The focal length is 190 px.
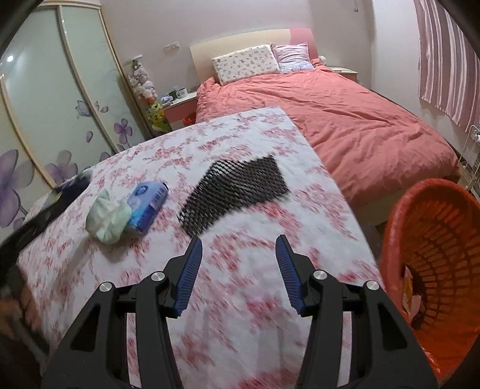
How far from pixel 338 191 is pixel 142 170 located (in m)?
0.310

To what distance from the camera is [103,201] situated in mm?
208

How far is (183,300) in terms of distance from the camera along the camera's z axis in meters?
0.074

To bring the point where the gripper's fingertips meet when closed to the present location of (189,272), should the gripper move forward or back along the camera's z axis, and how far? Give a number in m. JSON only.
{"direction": "back", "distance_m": 0.040}

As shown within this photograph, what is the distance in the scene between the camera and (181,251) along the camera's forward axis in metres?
0.172

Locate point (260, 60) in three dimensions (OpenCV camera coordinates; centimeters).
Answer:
(21.7, -141.7, 156.8)

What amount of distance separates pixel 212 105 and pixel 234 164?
1.168 m

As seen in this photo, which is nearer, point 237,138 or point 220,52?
point 237,138

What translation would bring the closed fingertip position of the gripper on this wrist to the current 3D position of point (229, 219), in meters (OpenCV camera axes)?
(-0.012, -0.011, 0.058)

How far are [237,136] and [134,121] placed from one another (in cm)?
212.0

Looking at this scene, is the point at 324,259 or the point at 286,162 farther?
the point at 286,162

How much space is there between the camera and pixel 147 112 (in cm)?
191.6

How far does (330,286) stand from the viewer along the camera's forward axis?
0.218ft

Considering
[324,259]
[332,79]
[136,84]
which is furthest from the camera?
[136,84]

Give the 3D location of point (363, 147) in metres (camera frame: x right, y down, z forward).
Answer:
(0.476, -0.183, 0.580)

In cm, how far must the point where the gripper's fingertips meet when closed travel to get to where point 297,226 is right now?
6.4

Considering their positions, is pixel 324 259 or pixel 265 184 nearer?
pixel 324 259

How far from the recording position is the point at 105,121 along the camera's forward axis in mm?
1280

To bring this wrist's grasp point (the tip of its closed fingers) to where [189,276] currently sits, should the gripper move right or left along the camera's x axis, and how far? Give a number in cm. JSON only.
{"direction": "left", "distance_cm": 2.8}

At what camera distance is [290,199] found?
0.189 m

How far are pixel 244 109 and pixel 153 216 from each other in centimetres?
100.2

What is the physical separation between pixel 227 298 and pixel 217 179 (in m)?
0.139

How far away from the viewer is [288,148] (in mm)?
251

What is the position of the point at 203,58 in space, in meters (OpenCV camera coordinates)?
(-0.400, -1.506, 1.608)

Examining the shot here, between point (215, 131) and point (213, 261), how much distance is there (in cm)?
25.2

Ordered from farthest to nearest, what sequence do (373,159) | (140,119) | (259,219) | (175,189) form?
(140,119) → (373,159) → (175,189) → (259,219)

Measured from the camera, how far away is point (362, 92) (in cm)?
101.1
